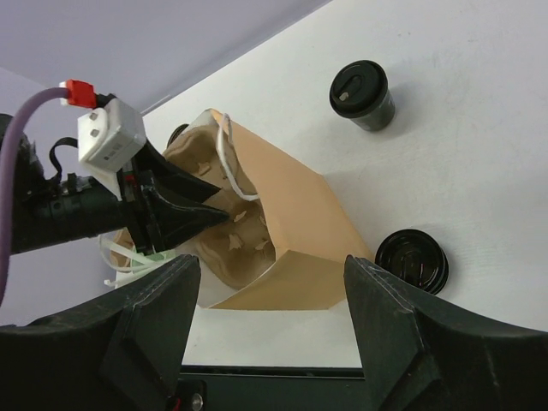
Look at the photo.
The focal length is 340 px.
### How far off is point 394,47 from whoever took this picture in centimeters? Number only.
58.4

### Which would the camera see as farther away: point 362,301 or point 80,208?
point 80,208

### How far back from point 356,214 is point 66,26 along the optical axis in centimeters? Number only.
21.3

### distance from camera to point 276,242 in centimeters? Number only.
32.6

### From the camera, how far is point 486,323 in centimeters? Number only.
7.3

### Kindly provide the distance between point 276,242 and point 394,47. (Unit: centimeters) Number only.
45.5

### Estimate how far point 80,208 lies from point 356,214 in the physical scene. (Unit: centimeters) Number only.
39.7

